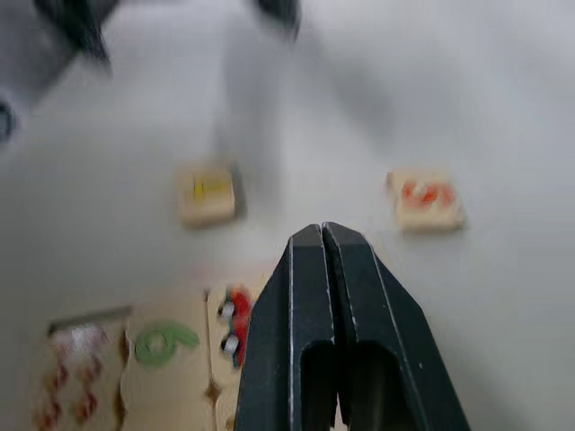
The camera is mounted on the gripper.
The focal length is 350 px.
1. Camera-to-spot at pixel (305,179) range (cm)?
Estimated at 18.2 centimetres.
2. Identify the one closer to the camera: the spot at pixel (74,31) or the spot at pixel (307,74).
The spot at pixel (74,31) is closer.
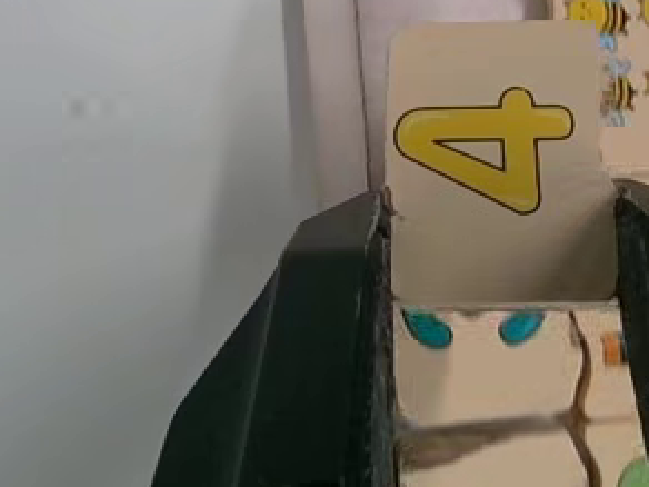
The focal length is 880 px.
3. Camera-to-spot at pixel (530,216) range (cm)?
Estimated at 9.5 centimetres.
